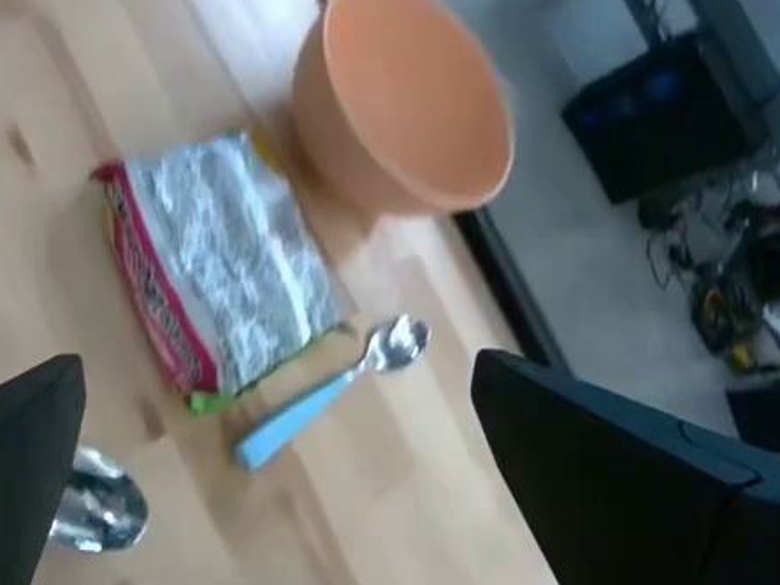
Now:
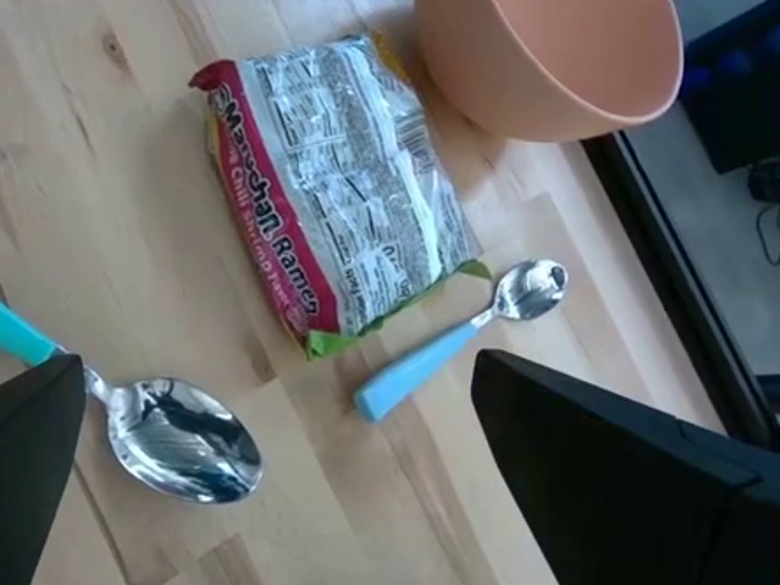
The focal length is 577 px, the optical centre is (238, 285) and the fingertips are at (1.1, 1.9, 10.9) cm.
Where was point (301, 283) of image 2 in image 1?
[185, 352]
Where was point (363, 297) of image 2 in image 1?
[237, 363]
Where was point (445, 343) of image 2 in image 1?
[321, 395]
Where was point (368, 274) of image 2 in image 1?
[242, 344]
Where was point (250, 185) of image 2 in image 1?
[139, 269]
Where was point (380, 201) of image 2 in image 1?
[252, 279]
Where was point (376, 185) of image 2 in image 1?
[250, 266]
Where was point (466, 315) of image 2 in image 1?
[340, 369]
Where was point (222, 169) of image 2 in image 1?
[117, 253]
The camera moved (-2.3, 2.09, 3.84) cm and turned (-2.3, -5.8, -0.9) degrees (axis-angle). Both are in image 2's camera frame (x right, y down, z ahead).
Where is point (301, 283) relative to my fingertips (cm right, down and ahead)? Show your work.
Same point in image 1: (185, 352)
Lens distortion: small
With the camera's turn undone = (185, 352) rotated by (2.3, 5.8, 0.9) degrees = (243, 328)
Disparity in x = 243 − 301 = -58 px
Pixels from centre = 243 − 238 = 5 px
Depth = (focal length × move right − pixels from centre × move ahead) ÷ disparity = (577 × (-2.3) − 5 × 3.84) ÷ (-58) = (-1327.1 − 19.2) ÷ (-58) = -1346.3 ÷ (-58) = 23.2 cm
Right of the camera = (x − centre x) × depth ÷ focal length = (301 − 238) × 23.2 ÷ 577 = 2.5 cm
Down from the camera = (y − centre y) × depth ÷ focal length = (283 − 285) × 23.2 ÷ 577 = -0.1 cm
From the fingertips = (right, down, depth) − fingertips = (2.5, -0.1, 23.2) − (1.1, 1.9, 10.9) = (1.4, -2.0, 12.3) cm
Would the fingertips close on that exact spot? no
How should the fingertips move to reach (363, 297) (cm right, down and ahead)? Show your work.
Same point in image 1: (237, 363)
Lens distortion: small
With the camera's turn undone = (237, 363) rotated by (2.3, 5.8, 0.9) degrees = (294, 340)
Disparity in x = 294 − 363 = -69 px
Pixels from centre = 294 − 238 = 56 px
Depth = (focal length × move right − pixels from centre × move ahead) ÷ disparity = (577 × (-2.3) − 56 × 3.84) ÷ (-69) = (-1327.1 − 215.04) ÷ (-69) = -1542.14 ÷ (-69) = 22.3 cm
Right of the camera = (x − centre x) × depth ÷ focal length = (363 − 238) × 22.3 ÷ 577 = 4.8 cm
Down from the camera = (y − centre y) × depth ÷ focal length = (297 − 285) × 22.3 ÷ 577 = 0.5 cm
From the fingertips = (right, down, depth) − fingertips = (4.8, 0.5, 22.3) − (1.1, 1.9, 10.9) = (3.7, -1.4, 11.4) cm
Would the fingertips close on that exact spot? no
